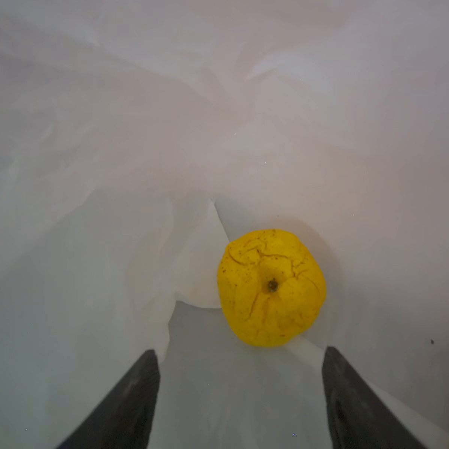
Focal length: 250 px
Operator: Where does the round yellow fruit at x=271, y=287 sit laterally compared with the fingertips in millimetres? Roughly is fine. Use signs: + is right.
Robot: +22
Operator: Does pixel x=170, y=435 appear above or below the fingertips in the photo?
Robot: below
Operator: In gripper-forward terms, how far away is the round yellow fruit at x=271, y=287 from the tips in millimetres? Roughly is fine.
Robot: 60
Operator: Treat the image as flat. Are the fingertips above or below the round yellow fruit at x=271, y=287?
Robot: below
